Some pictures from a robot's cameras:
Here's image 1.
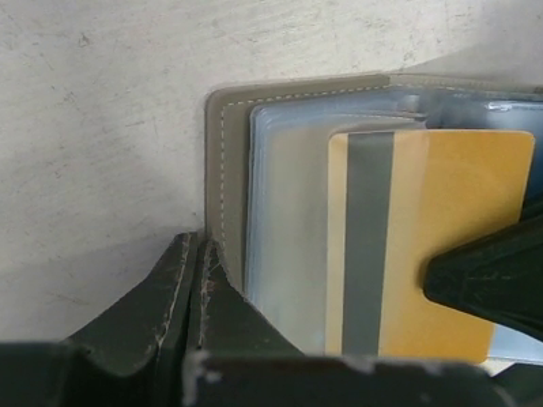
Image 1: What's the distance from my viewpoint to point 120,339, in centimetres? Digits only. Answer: 7.7
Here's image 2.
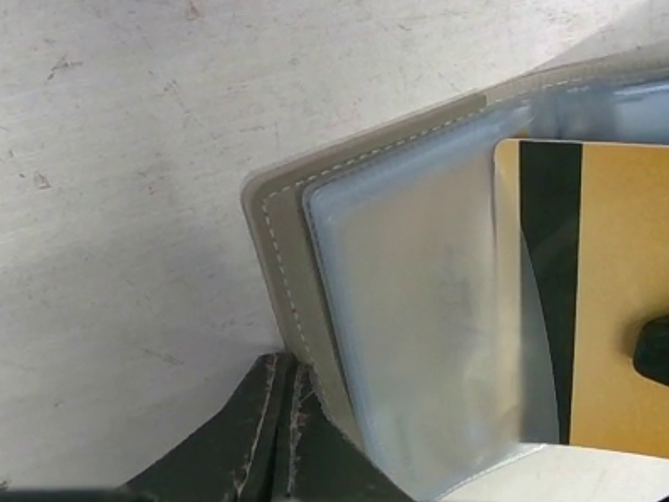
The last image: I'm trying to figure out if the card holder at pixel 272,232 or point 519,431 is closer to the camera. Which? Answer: card holder at pixel 272,232
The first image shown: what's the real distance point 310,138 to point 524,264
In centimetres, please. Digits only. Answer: 6.7
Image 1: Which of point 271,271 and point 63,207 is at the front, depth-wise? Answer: point 63,207
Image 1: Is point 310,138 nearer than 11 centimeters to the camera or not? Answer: nope
